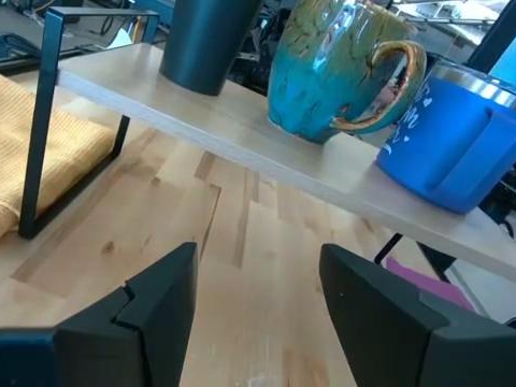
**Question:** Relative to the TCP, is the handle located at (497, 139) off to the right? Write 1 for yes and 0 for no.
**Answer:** 1

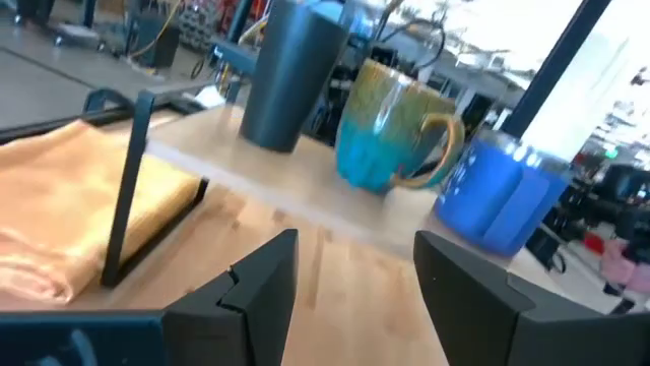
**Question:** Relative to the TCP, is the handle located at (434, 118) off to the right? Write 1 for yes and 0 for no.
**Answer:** 1

